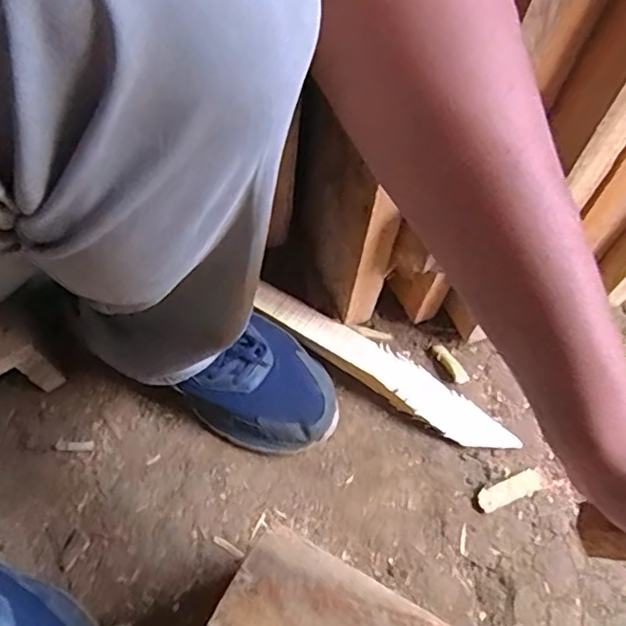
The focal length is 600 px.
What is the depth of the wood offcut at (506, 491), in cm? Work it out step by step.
Endpoints: (477, 505), (543, 476)
True size ≈ 6.7 cm
Size in pixels = √((543 − 477)² + (505 − 476)²) = 72 px
Distance from the camera = focal length × true size ÷ size in pixels = 600 × 6.7 ÷ 72 = 55.8 cm
